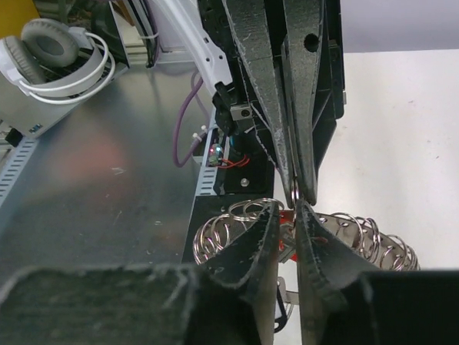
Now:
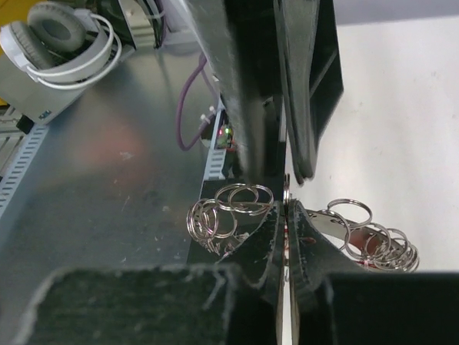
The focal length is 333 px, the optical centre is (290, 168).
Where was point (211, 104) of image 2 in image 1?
[203, 123]
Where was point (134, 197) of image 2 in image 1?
[125, 212]
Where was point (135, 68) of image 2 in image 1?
[126, 86]
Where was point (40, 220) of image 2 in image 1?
[28, 233]
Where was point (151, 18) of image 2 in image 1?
[145, 38]
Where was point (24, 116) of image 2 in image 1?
[13, 129]
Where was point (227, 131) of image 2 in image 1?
[219, 149]
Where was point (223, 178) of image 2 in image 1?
[214, 194]
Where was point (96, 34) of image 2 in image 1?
[90, 51]
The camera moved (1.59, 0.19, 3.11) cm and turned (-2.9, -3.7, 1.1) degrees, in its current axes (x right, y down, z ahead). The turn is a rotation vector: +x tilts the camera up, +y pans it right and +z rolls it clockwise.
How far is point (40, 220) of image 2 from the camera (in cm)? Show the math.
Same point in image 1: (28, 233)
Lens distortion: small
With the camera's turn undone = (28, 233) rotated by (2.9, 3.7, -1.1) degrees = (64, 218)
Shift in x = 64 − 40 = 24 px
Pixels from centre = 64 − 290 = -226 px
Depth = (focal length × move right − pixels from centre × move ahead) / shift = (333 × 1.59 − (-226) × 3.11) / 24 = (529.47 − (-702.86)) / 24 = 1232.33 / 24 = 51.3 cm
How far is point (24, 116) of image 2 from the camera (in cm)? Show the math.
Same point in image 1: (13, 129)
Lens distortion: small
With the camera's turn undone = (13, 129) rotated by (2.9, 3.7, -1.1) degrees = (45, 119)
Shift in x = 45 − 24 = 21 px
Pixels from centre = 45 − 290 = -245 px
Depth = (focal length × move right − pixels from centre × move ahead) / shift = (333 × 1.59 − (-245) × 3.11) / 21 = (529.47 − (-761.95)) / 21 = 1291.42 / 21 = 61.5 cm
